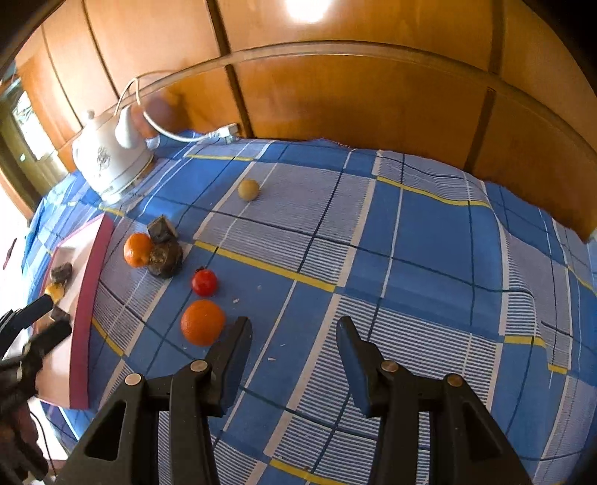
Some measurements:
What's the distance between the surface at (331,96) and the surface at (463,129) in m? approx. 0.198 m
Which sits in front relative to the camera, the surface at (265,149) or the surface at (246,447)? the surface at (246,447)
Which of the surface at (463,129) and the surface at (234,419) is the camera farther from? the surface at (463,129)
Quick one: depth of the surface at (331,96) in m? approx. 0.268 m
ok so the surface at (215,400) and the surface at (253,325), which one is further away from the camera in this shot the surface at (253,325)
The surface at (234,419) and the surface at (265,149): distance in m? approx. 0.351 m
